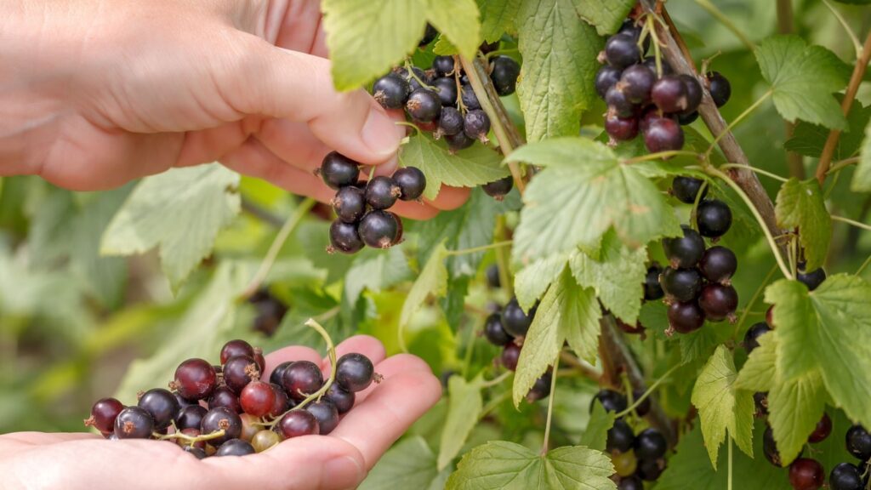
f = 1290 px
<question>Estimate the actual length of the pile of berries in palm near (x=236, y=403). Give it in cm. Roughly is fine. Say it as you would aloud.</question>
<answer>ten centimetres</answer>
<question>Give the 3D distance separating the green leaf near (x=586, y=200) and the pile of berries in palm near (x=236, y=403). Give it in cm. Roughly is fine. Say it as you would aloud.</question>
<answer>fifteen centimetres</answer>
